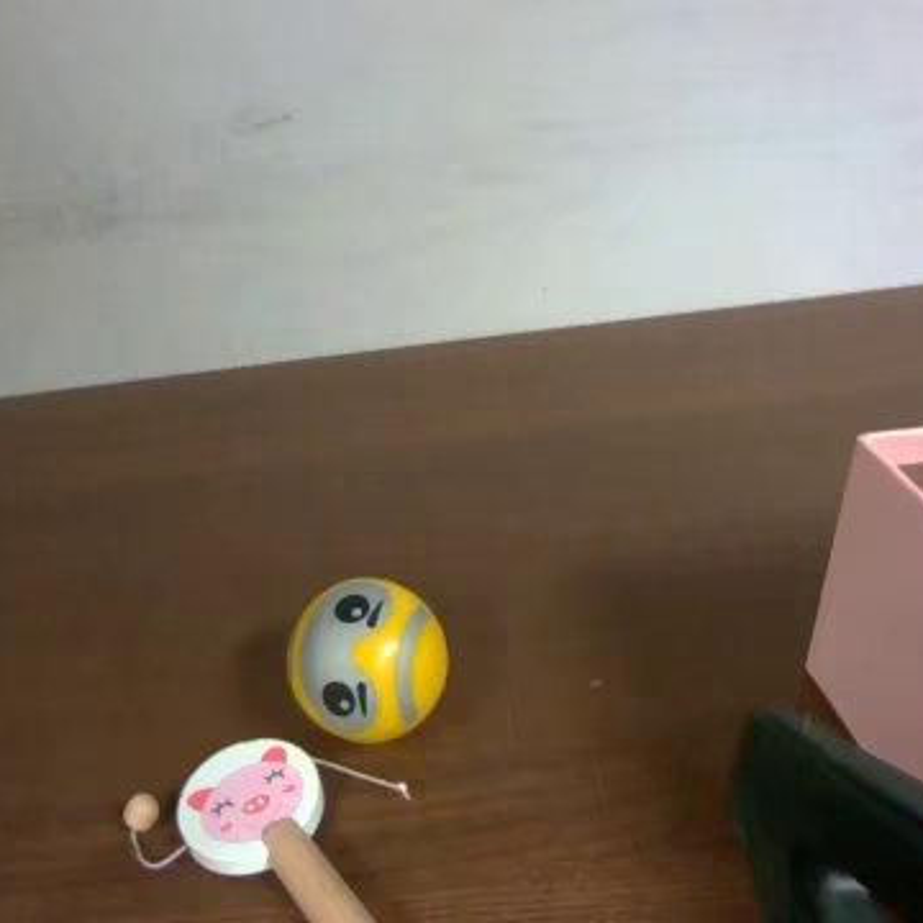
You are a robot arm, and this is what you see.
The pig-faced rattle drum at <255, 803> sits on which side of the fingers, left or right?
Left.
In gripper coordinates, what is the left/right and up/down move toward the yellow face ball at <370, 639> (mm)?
Right: 8 millimetres and down: 105 millimetres.
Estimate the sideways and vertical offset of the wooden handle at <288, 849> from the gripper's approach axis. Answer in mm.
Left: 18 millimetres and down: 153 millimetres.
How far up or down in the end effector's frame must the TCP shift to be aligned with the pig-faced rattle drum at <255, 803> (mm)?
Down: 154 millimetres.
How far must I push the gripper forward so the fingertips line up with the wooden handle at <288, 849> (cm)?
11.1 centimetres.
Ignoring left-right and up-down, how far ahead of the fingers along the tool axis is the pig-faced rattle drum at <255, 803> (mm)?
131 millimetres.
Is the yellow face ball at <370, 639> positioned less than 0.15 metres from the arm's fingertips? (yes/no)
No.
